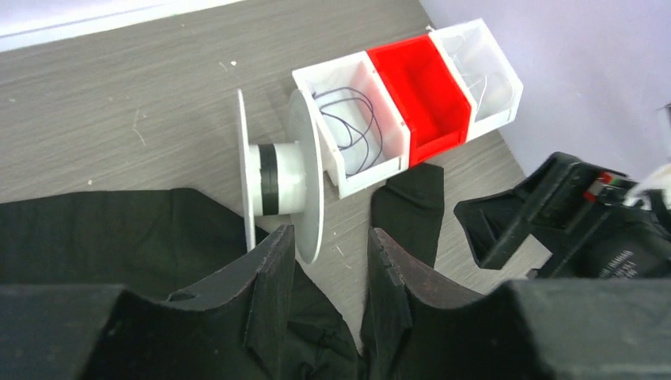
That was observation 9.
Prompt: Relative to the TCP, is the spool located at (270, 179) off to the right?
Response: no

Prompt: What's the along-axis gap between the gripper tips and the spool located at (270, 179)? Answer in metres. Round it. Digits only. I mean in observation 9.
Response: 0.16

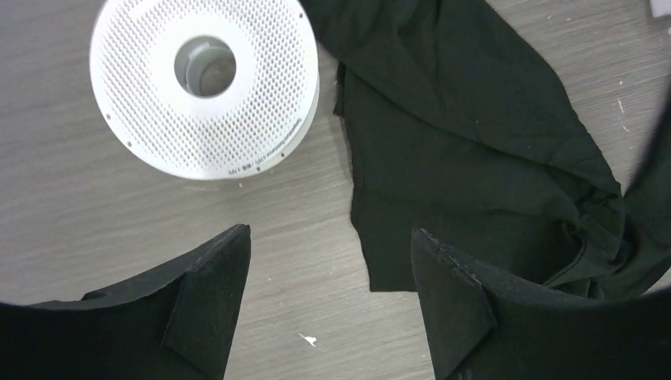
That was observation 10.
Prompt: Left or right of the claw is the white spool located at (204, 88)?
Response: left

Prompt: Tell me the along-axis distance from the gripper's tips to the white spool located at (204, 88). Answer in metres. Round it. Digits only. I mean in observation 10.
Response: 0.24

